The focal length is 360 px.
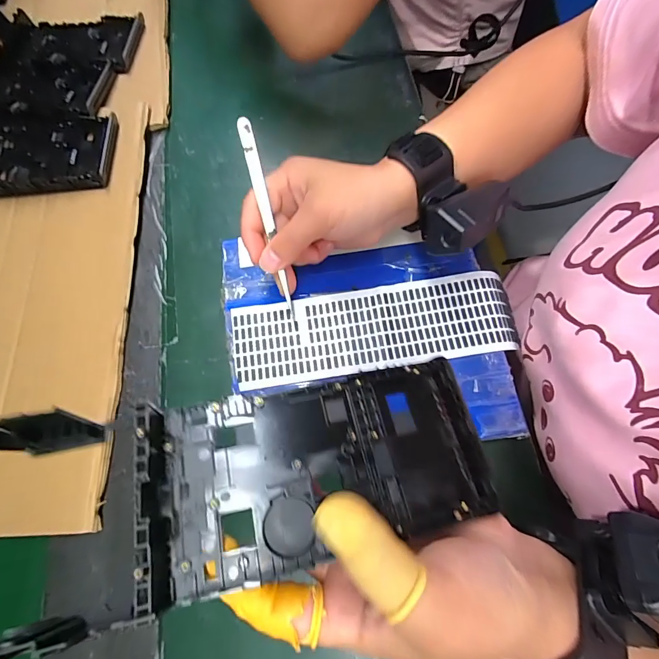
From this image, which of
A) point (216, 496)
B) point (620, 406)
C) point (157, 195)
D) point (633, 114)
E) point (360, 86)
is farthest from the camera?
point (360, 86)

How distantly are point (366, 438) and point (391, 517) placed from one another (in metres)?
0.033

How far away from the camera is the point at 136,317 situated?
0.298 metres

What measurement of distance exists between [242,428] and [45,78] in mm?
453

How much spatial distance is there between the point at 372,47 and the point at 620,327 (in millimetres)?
378

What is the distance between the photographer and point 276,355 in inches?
10.78

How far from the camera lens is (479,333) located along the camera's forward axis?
27.3 centimetres

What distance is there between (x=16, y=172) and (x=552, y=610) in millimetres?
496

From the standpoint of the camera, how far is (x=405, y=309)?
28.1cm

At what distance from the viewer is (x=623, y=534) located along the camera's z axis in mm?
138

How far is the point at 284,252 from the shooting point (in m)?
0.242

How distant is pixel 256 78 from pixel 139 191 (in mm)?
173

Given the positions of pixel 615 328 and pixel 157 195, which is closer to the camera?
pixel 615 328

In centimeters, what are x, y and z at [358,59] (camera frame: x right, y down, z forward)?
(3.1, -29.0, 39.0)

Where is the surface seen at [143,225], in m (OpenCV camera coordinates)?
(-0.167, -0.094, 0.327)

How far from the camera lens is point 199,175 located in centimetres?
34.7

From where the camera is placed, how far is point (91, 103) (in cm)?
34.8

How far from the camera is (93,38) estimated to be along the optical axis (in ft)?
1.306

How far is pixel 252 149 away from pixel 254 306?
11.1 centimetres

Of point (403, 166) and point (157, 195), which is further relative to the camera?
point (157, 195)

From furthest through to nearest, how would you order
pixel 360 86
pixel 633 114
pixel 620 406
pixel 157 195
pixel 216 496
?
pixel 360 86, pixel 157 195, pixel 633 114, pixel 620 406, pixel 216 496

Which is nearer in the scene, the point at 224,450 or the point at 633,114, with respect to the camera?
the point at 224,450

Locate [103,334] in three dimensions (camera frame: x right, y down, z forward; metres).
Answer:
(-0.179, 0.004, 0.288)
